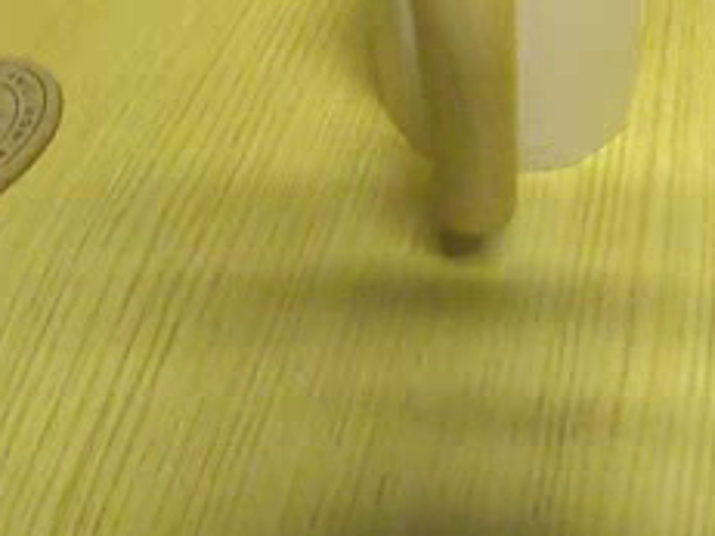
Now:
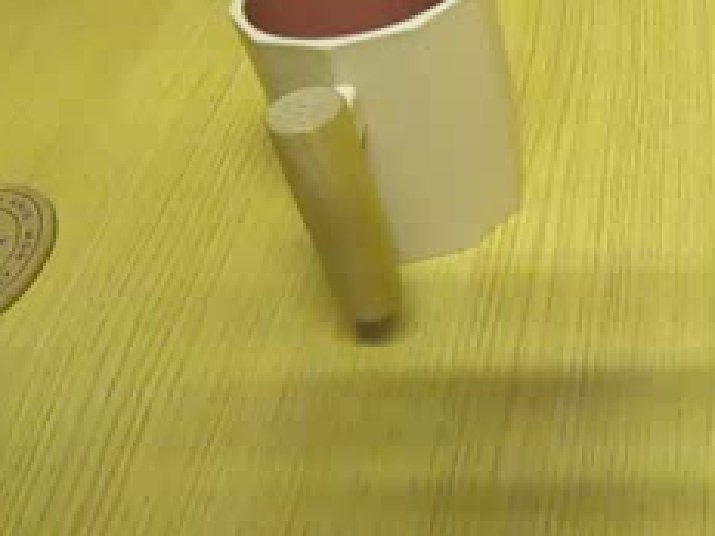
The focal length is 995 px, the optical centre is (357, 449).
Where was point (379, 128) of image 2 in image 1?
[526, 4]
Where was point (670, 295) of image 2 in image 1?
out of view
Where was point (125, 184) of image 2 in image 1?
[150, 64]
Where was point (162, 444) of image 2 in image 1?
[194, 362]
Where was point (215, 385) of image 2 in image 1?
[262, 296]
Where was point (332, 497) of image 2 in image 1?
[414, 439]
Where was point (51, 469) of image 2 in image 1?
[49, 384]
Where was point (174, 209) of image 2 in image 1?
[211, 94]
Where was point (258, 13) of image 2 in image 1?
out of view
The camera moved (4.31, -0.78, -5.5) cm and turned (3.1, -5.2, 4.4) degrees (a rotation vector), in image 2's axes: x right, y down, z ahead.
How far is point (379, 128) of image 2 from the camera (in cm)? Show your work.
In image 1: (526, 4)
Lens distortion: too large to triangulate
Depth ≈ 28.1 cm
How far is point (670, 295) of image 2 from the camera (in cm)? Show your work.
In image 1: out of view, so can't triangulate
Depth ≈ 29.9 cm
